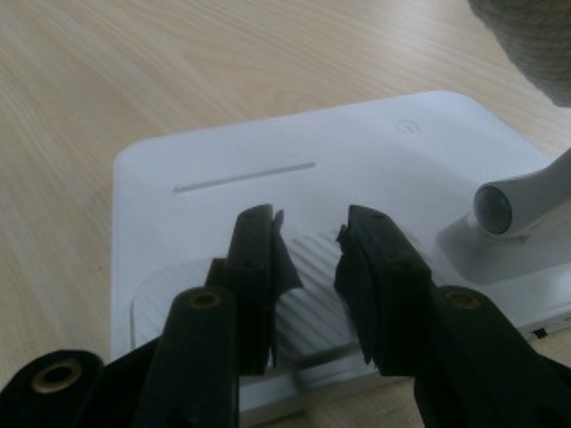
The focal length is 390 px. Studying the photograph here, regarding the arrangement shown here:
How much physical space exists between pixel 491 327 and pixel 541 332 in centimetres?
7.7

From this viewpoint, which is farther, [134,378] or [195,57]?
[195,57]

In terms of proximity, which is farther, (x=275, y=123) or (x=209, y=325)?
(x=275, y=123)

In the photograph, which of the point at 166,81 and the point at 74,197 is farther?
the point at 166,81

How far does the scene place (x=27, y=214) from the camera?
15.7 centimetres

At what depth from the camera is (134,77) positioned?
0.23m

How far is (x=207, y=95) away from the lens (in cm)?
21.7

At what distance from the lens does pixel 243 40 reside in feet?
0.86

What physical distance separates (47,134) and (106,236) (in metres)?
0.08

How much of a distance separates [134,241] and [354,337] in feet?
0.26

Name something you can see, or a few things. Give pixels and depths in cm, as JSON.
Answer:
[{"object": "small white hinge block", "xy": [513, 246], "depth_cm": 11.6}, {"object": "pale wood-grain desk", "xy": [11, 134], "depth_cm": 19.1}]

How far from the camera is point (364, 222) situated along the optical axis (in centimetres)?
9.0

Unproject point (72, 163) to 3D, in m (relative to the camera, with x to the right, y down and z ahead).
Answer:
(-0.100, -0.024, 0.178)

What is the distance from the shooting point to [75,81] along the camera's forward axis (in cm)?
22.6

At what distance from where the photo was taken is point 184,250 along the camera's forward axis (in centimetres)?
12.9

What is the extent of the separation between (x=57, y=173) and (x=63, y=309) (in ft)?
0.24

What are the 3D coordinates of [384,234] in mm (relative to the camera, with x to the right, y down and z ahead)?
(21, 4, 85)

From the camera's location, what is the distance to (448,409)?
61mm
